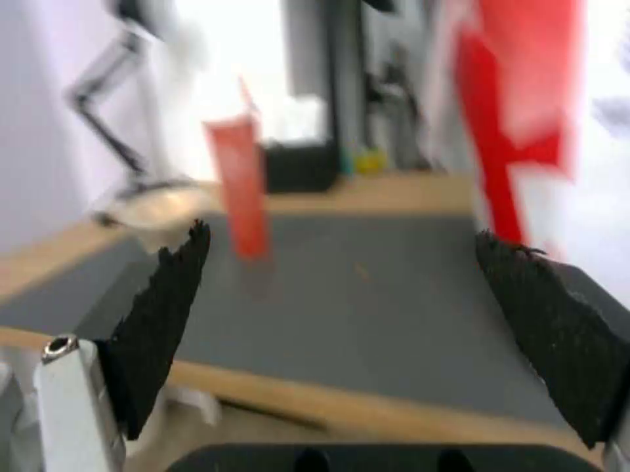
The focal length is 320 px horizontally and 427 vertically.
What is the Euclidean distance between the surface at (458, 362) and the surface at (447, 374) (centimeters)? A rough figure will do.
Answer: About 2 centimeters apart.
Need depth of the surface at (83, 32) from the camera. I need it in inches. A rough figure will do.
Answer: 43 inches or so.
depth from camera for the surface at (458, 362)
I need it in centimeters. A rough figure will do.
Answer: Around 30 centimeters.
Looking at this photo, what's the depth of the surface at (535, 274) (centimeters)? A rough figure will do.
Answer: The depth is 9 centimeters.
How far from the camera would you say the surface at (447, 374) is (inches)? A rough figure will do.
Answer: Roughly 11 inches from the viewpoint.
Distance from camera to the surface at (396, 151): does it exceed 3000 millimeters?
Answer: No.
